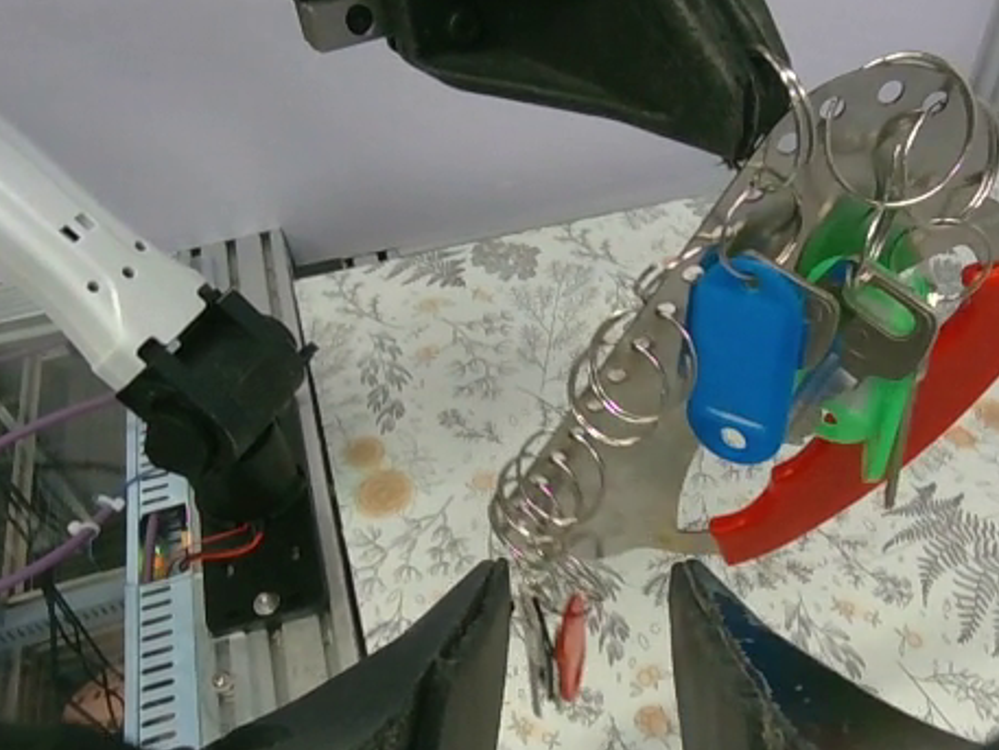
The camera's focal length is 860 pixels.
If the photo is trimmed a little at a time from the top, which of the blue key seen at (746, 324) or the red curved clip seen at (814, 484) gets cut off first?
Answer:
the blue key
In normalised coordinates running from -1 at the right edge to +1 at the left edge, is the red curved clip's horizontal coordinate positive or negative?
Answer:
negative
If you stood in front of the camera looking at it, would the blue key seen at (746, 324) be on your left?
Answer:
yes
If this photo were flipped upside down, would the blue key seen at (746, 324) appear below the red curved clip?
Answer:
yes
